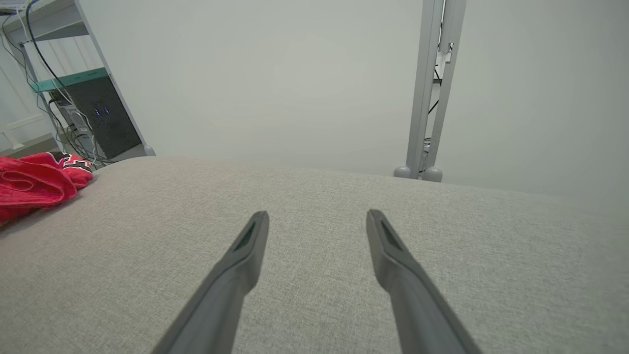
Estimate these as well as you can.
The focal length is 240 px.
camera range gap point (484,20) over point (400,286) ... 33.8 cm
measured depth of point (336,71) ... 54.8 cm
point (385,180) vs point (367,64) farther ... Point (367,64)
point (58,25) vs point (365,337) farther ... Point (58,25)
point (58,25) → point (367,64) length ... 124.7 cm
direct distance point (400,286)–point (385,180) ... 28.6 cm
